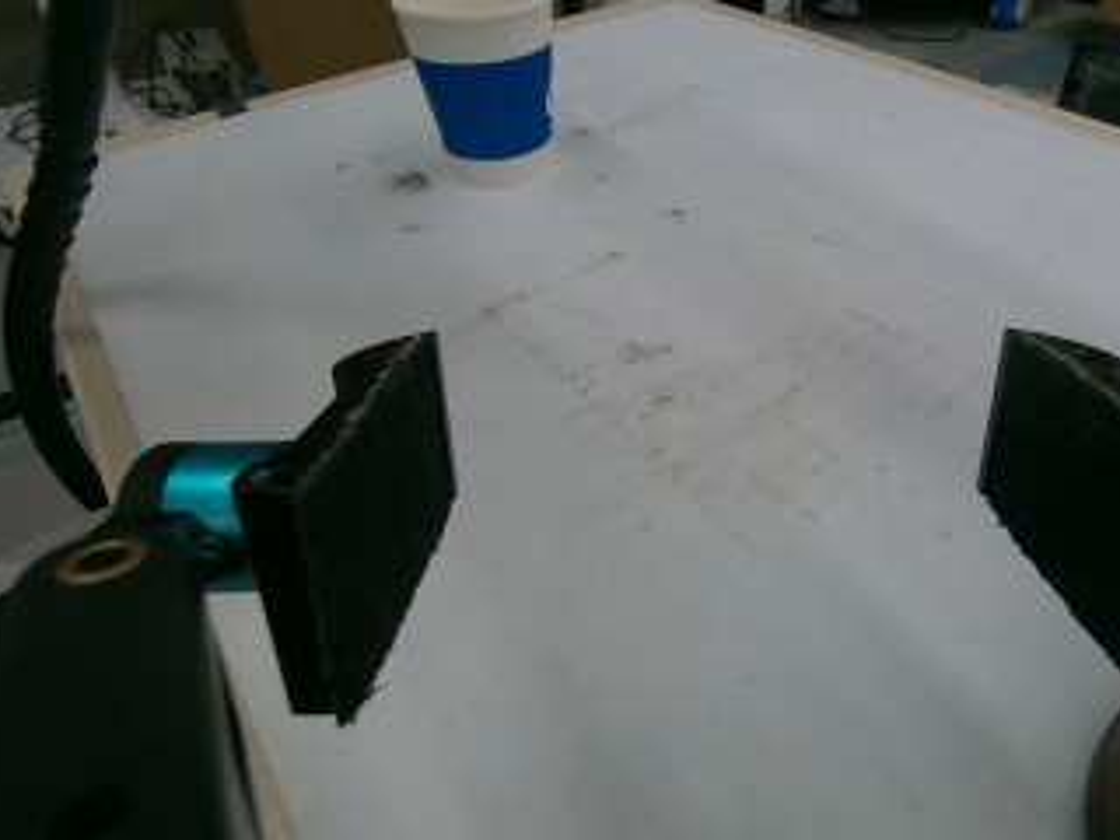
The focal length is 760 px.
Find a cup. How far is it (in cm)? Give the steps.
Position in the image: (474, 40)
Edges: (425, 92), (547, 92)
Apparent size = 547 - 425 = 122 px
Real size ≈ 6.3 cm
Distance = focal length × real size / apparent size = 760 × 6.3 / 122 = 39.2 cm
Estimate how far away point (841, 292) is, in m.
0.337
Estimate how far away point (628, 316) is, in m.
0.329
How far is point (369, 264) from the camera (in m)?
0.368
